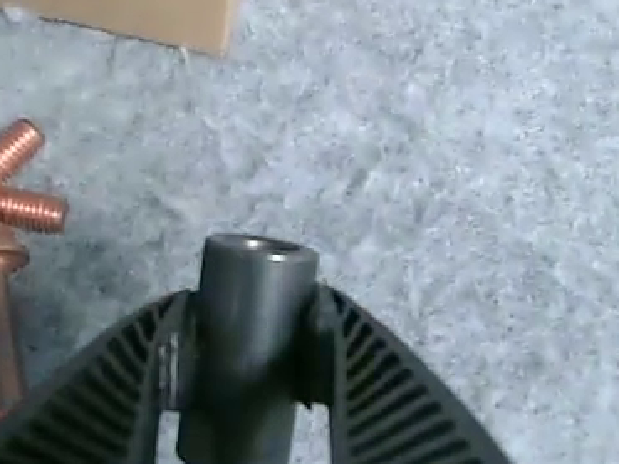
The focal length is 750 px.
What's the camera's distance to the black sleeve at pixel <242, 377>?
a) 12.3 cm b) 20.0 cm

a

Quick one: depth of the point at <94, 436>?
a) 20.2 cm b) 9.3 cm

b

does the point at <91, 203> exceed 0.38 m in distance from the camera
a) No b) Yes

a

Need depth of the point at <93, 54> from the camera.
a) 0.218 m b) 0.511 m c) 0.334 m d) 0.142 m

a

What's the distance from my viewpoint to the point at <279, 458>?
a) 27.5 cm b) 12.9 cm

b

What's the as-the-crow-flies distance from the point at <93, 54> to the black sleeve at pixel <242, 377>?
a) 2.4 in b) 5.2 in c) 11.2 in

b

